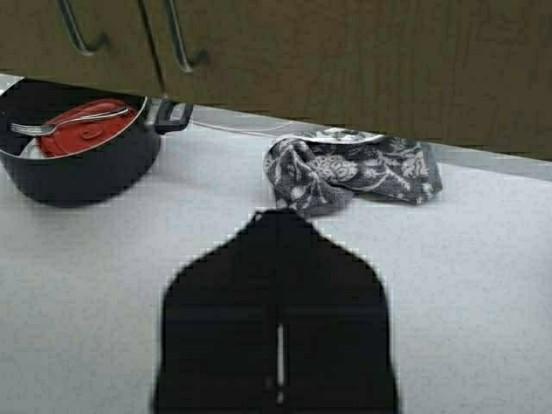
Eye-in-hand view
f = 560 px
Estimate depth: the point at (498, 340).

58.8 centimetres

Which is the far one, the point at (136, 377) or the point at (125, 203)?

the point at (125, 203)

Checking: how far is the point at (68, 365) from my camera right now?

59.5 centimetres

